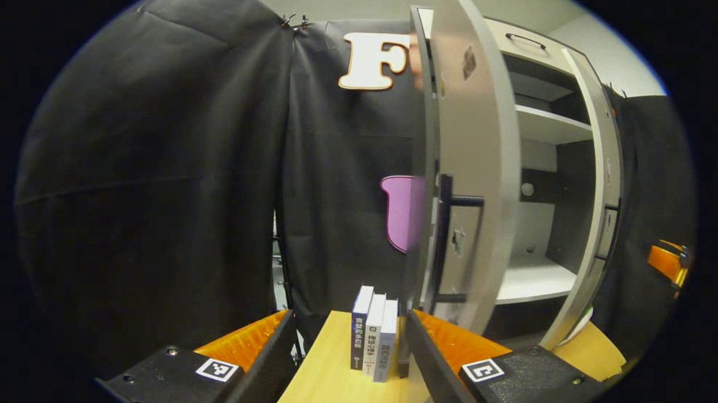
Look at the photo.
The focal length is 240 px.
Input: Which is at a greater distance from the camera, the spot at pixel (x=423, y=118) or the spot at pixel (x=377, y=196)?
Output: the spot at pixel (x=377, y=196)
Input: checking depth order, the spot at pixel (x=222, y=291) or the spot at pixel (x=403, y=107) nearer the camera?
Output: the spot at pixel (x=222, y=291)
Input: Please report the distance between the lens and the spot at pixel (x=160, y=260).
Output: 12.1in
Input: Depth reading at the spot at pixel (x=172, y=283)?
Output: 12.8in
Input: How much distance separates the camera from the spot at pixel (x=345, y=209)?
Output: 30.6in
